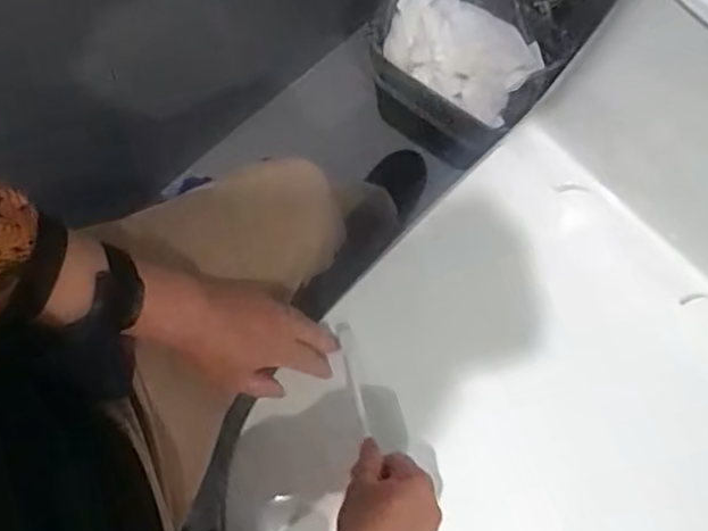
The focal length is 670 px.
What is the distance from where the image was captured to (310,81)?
1.109 m

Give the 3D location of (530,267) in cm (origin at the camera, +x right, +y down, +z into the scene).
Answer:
(16.5, 0.1, 66.0)

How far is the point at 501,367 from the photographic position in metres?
0.650

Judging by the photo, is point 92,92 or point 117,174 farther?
point 117,174

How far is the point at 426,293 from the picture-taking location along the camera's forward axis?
667mm

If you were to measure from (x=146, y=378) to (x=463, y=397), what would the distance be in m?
0.307

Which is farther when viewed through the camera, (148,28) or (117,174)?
(117,174)

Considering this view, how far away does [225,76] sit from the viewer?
0.838m

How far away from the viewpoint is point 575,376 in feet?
2.094

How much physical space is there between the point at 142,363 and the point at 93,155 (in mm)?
408

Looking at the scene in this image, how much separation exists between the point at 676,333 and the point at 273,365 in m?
0.378

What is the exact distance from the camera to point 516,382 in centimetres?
64.4

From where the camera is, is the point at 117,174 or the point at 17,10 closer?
the point at 17,10

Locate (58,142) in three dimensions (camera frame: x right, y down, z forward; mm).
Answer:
(-337, -139, 735)

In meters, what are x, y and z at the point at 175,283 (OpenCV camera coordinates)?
(-0.133, 0.014, 0.494)

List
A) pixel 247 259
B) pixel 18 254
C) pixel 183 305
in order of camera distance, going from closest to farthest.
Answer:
1. pixel 18 254
2. pixel 183 305
3. pixel 247 259

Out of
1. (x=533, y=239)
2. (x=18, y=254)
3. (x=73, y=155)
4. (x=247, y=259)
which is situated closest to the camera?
(x=18, y=254)

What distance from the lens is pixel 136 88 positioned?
0.750 m

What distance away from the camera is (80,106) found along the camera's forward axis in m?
0.715

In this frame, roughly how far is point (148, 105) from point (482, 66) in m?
0.460

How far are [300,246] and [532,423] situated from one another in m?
0.261

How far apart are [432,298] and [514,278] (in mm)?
79

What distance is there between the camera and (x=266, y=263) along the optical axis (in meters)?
0.582
